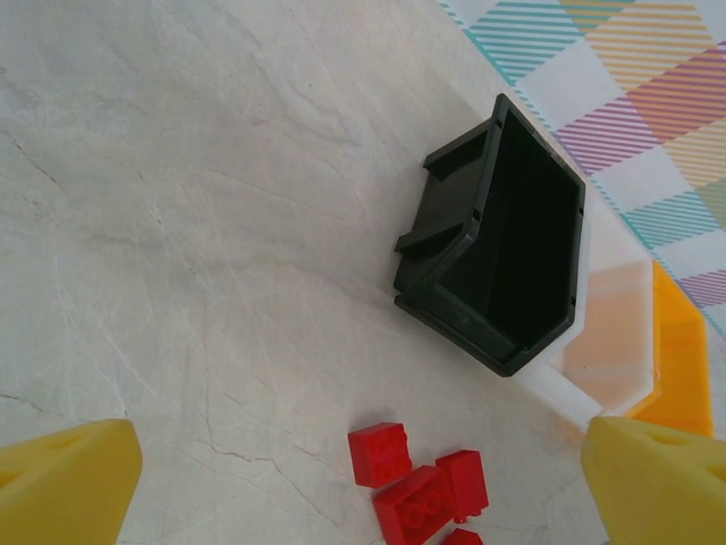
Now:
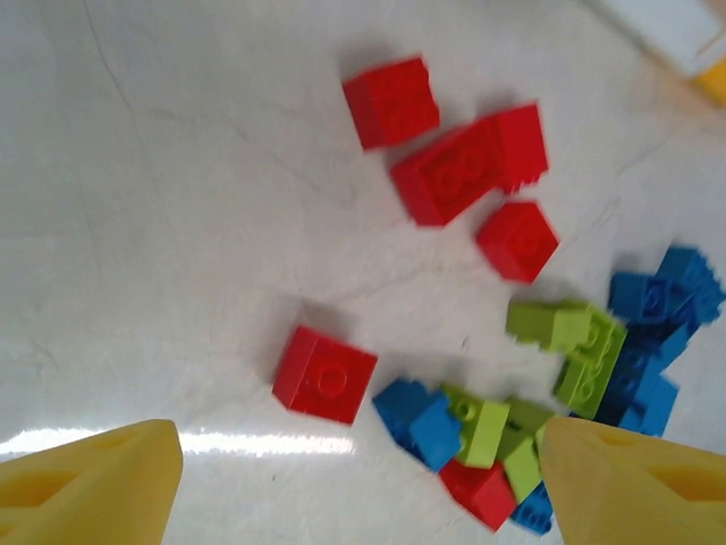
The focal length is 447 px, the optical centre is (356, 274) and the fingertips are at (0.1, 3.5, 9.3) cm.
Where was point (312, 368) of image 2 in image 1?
out of view
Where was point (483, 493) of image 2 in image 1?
out of view
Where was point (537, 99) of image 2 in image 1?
[479, 451]
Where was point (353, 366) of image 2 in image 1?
out of view
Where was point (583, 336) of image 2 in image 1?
out of view
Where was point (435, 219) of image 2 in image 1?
out of view
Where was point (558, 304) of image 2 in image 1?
out of view
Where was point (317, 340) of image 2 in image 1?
out of view
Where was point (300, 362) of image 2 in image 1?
out of view
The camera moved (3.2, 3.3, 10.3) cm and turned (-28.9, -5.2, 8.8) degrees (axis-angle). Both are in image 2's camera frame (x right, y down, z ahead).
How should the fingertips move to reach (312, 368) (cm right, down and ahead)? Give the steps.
Same point in image 1: out of view, so can't triangulate
Depth ≈ 17.5 cm
Right of the camera = (x − centre x) × depth ÷ focal length = (312 − 356) × 17.5 ÷ 447 = -1.7 cm
Down from the camera = (y − centre y) × depth ÷ focal length = (368 − 274) × 17.5 ÷ 447 = 3.7 cm
From the fingertips = (right, down, depth) − fingertips = (-1.7, 3.7, 17.5) − (0.1, 3.5, 9.3) = (-1.8, 0.2, 8.2) cm
Is that point where the fingertips would close? no
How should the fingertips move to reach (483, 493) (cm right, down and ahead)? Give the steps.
Same point in image 1: out of view, so can't triangulate
Depth ≈ 21.9 cm
Right of the camera ≈ 6.3 cm
Down from the camera ≈ 10.9 cm
From the fingertips = (right, down, depth) − fingertips = (6.3, 10.9, 21.9) − (0.1, 3.5, 9.3) = (6.2, 7.4, 12.6) cm
Is that point where the fingertips would close? no
